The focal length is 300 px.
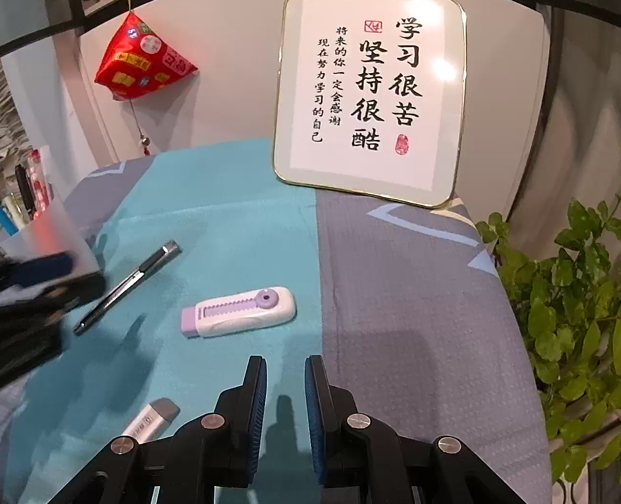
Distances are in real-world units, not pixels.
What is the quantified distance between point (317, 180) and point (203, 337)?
0.648ft

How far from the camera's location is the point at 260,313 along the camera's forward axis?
18.8 cm

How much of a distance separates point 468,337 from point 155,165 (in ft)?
1.511

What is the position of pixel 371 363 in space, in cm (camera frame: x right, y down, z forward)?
(3.9, 6.8, 17.3)

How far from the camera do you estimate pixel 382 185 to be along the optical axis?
29.1 cm

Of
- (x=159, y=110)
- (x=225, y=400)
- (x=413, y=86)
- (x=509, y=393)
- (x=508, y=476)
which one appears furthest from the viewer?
(x=159, y=110)

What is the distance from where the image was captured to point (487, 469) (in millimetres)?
51

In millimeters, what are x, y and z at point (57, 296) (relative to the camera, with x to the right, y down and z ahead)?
(-134, 20, 116)

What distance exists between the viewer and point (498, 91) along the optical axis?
50.0 cm

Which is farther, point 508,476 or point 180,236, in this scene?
point 180,236

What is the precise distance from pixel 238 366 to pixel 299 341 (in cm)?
4.3

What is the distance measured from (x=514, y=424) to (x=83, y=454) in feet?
0.924

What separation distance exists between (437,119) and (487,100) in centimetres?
44.1

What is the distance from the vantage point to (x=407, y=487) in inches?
1.92

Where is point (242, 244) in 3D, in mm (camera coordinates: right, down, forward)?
(-60, -8, 258)

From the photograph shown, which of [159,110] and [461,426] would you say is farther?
[159,110]

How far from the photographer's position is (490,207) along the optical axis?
2.369 feet

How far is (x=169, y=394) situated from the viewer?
0.521ft

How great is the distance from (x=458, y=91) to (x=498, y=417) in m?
0.275

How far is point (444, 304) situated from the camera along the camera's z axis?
203mm

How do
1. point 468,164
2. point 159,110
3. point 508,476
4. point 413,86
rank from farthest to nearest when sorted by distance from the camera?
1. point 468,164
2. point 159,110
3. point 413,86
4. point 508,476

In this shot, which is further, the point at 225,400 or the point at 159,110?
the point at 159,110

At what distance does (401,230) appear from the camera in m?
0.261
